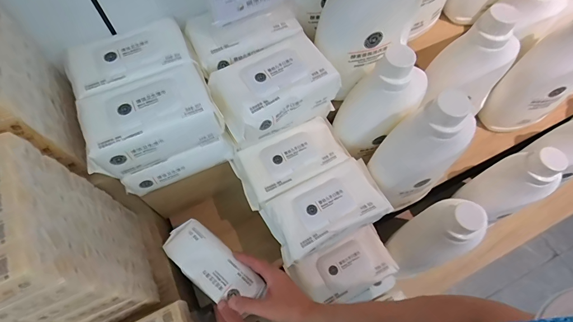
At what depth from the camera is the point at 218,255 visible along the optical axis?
557 mm

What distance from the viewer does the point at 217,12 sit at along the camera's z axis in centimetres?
49.4

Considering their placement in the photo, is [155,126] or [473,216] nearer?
[155,126]

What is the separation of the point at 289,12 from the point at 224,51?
131 mm

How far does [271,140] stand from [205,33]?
213 millimetres

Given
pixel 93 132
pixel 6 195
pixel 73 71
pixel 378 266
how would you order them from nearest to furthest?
pixel 6 195, pixel 93 132, pixel 73 71, pixel 378 266

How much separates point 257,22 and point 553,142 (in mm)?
707

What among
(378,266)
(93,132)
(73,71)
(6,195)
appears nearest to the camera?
(6,195)

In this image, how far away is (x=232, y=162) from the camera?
594 mm

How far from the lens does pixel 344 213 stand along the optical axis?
1.703ft

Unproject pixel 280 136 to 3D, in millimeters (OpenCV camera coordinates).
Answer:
(-12, -45, 592)

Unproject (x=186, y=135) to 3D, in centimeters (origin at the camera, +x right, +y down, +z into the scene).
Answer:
(-15.0, -3.9, 47.7)

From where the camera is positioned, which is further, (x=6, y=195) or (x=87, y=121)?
(x=87, y=121)

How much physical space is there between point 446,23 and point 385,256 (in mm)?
562

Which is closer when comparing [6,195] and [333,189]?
[6,195]

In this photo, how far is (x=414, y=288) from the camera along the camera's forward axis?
2.801 feet

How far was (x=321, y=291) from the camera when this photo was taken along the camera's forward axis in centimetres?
59.4

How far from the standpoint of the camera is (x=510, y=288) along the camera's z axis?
1.453 m

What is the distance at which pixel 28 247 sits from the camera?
29.9 centimetres

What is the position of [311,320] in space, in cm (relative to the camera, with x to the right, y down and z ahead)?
(3.6, 22.5, 45.3)

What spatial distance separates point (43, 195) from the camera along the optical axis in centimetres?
36.0

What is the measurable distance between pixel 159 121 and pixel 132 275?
0.244 meters

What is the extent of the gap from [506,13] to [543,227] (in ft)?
2.107
